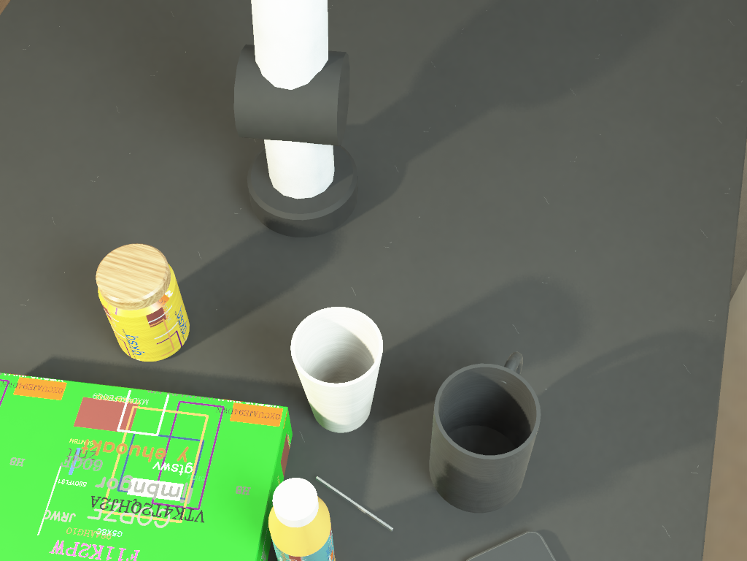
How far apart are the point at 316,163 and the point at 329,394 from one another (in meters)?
0.24

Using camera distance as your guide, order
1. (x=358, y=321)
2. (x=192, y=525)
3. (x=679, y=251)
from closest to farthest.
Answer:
1. (x=192, y=525)
2. (x=358, y=321)
3. (x=679, y=251)

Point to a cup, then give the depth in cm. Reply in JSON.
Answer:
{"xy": [338, 359], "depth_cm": 84.0}

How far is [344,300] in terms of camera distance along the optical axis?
0.91m

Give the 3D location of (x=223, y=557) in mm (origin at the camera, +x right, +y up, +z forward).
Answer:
(-109, -200, 730)

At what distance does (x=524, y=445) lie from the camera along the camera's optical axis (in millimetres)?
721

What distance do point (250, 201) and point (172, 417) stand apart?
25.6 centimetres

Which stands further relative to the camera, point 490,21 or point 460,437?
point 490,21

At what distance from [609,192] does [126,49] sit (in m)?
0.54

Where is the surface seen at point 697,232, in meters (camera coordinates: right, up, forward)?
(0.306, 0.045, 0.953)

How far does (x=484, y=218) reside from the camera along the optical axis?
3.165 feet

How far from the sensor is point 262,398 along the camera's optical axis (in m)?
0.86

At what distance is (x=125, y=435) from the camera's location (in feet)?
2.58

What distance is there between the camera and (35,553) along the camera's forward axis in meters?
0.73

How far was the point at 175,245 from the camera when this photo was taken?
3.119 feet

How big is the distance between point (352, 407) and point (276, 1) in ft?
1.05

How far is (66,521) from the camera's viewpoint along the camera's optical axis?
2.449 feet

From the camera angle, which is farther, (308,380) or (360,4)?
(360,4)
